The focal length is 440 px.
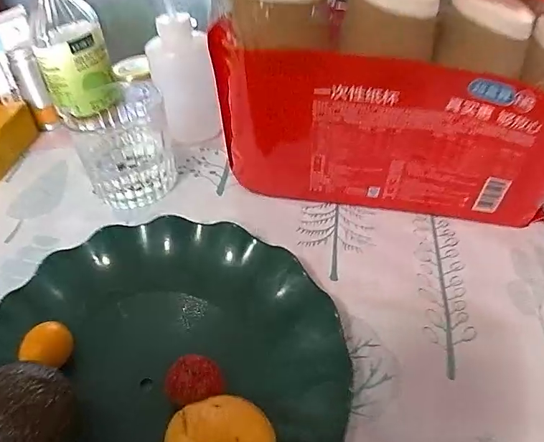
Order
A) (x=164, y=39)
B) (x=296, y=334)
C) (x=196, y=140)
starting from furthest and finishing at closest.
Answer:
(x=196, y=140) > (x=164, y=39) > (x=296, y=334)

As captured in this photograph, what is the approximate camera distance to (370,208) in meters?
0.367

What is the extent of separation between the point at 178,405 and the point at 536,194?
32.4 cm

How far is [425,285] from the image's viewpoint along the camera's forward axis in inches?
12.26

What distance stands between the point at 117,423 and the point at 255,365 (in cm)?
9.1

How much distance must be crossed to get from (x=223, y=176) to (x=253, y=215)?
58 millimetres

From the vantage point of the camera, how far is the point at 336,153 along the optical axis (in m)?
0.321

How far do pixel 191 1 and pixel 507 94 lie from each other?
356 mm

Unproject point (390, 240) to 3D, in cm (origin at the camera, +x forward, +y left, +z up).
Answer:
(34.1, -9.4, -1.2)

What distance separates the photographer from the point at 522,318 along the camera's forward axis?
29.5 cm

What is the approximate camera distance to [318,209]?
364 mm

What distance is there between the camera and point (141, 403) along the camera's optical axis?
0.233m

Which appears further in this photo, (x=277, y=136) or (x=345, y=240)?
(x=345, y=240)

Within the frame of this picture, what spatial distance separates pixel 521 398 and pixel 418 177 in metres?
0.175

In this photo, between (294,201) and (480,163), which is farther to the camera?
(294,201)

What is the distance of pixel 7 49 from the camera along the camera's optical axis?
1.493 ft

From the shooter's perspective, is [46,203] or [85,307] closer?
[85,307]

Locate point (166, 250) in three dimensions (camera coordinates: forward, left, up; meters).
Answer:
(0.306, 0.075, -0.021)

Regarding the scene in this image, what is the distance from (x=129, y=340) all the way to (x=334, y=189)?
0.646ft

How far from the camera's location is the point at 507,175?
1.024 ft

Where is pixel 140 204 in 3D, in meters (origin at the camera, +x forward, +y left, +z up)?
(0.366, 0.111, 0.017)

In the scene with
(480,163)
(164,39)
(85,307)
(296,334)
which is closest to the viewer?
(296,334)

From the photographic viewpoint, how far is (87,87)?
0.421 meters
